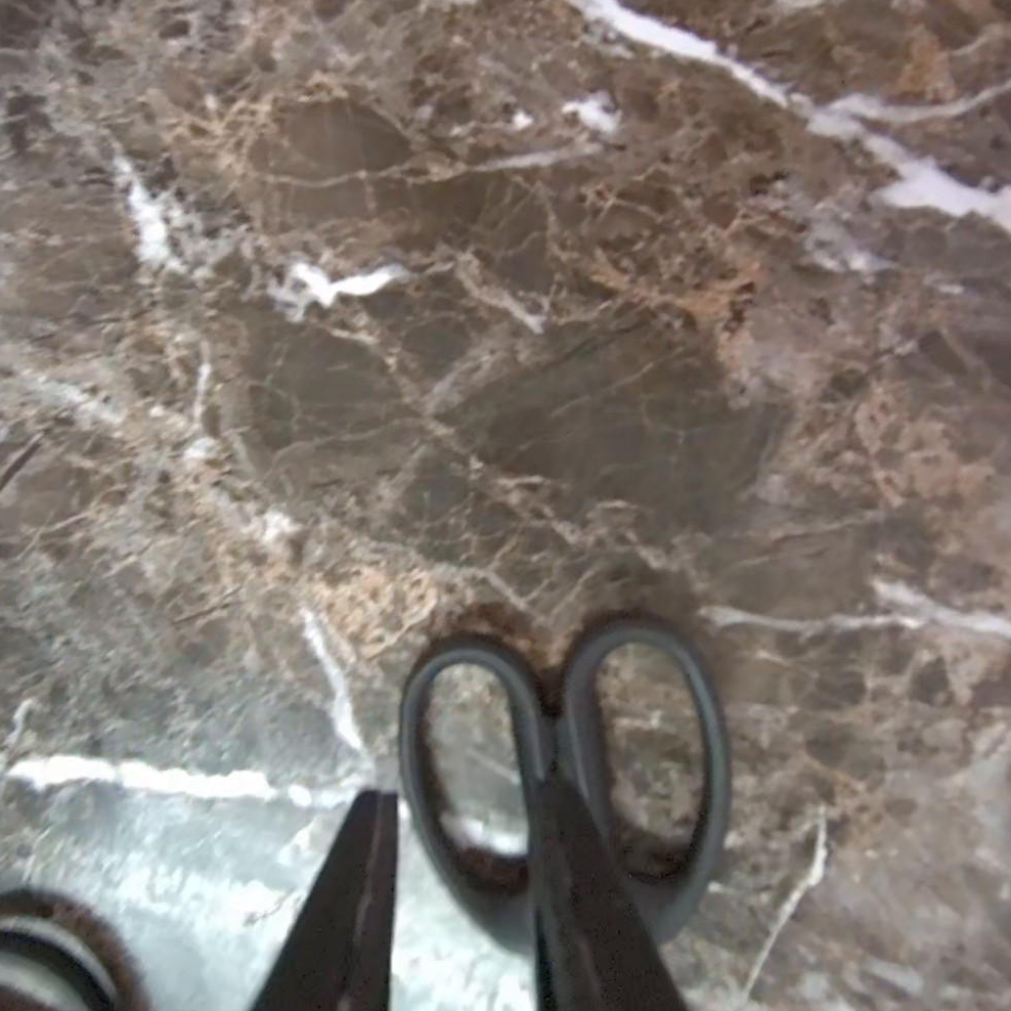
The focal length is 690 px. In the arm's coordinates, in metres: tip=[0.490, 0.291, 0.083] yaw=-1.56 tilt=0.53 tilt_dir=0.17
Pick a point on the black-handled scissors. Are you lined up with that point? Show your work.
Black-handled scissors: pixel (559, 736)
Where the gripper would land: (481, 689)
Error right in the picture ~ 0.018 m
Error up in the picture ~ -0.006 m
Picture right, in the arm's axes = (cos(yaw), sin(yaw)) = (cos(-1.56), sin(-1.56)) = (0.011, -1.000)
Picture up, in the arm's axes = (-sin(yaw), cos(yaw)) = (1.000, 0.011)
Move = error right * picture right + error up * picture up = 0.018 * (0.011, -1.000) + (-0.006) * (1.000, 0.011) = (-0.006, -0.018) m
New position = tip + move = (0.490, 0.291) + (-0.006, -0.018) = (0.484, 0.273) m
Length of the move = sqrt((-0.006)**2 + (-0.018)**2) = 0.019 m
Lined up (within 0.02 m)? 0.019 < 0.02, so yes
